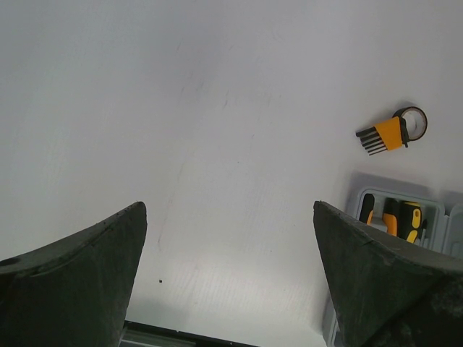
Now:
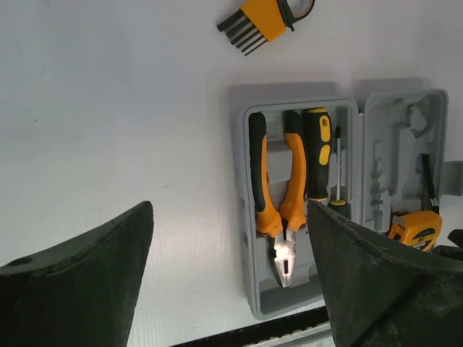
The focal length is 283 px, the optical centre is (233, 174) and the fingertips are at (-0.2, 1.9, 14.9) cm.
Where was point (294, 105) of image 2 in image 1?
[396, 196]
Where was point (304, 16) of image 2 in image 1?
[417, 139]
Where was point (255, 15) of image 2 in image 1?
[383, 132]
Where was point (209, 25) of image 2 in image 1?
[351, 131]
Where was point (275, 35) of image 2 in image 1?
[394, 147]
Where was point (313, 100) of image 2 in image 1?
[411, 196]
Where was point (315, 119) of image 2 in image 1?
[410, 210]
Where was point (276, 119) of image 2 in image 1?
[380, 202]
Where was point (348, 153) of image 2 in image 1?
[430, 242]
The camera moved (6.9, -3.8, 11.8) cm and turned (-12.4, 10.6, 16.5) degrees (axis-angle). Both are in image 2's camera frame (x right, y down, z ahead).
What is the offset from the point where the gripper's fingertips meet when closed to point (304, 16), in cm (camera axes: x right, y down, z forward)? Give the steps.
In image 1: (417, 139)
Lens distortion: small
With the camera's turn undone = (417, 139) rotated by (12.4, -10.6, -16.5) degrees = (335, 38)
Disparity in x = 335 − 304 = 31 px
Pixels from centre = 335 − 233 = 102 px
Depth = (focal length × move right − pixels from centre × move ahead) ÷ disparity = (283 × 6.9 − 102 × 11.8) ÷ 31 = (1952.7 − 1203.6) ÷ 31 = 749.1 ÷ 31 = 24.2 cm
Right of the camera ≈ 6.2 cm
Down from the camera ≈ -13.7 cm
From the fingertips = (right, down, depth) − fingertips = (6.2, -13.7, 24.2) − (-0.2, 1.9, 14.9) = (6.4, -15.6, 9.3) cm
If I closed now, would that point be between the fingertips? no
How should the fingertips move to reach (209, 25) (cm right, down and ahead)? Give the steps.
In image 1: (351, 131)
Lens distortion: small
With the camera's turn undone = (351, 131) rotated by (12.4, -10.6, -16.5) degrees = (274, 44)
Disparity in x = 274 − 209 = 65 px
Pixels from centre = 274 − 233 = 41 px
Depth = (focal length × move right − pixels from centre × move ahead) ÷ disparity = (283 × 6.9 − 41 × 11.8) ÷ 65 = (1952.7 − 483.8) ÷ 65 = 1468.9 ÷ 65 = 22.6 cm
Right of the camera = (x − centre x) × depth ÷ focal length = (209 − 233) × 22.6 ÷ 283 = -1.9 cm
Down from the camera = (y − centre y) × depth ÷ focal length = (25 − 174) × 22.6 ÷ 283 = -11.9 cm
From the fingertips = (right, down, depth) − fingertips = (-1.9, -11.9, 22.6) − (-0.2, 1.9, 14.9) = (-1.7, -13.8, 7.7) cm
If I closed now, would that point be between the fingertips? no
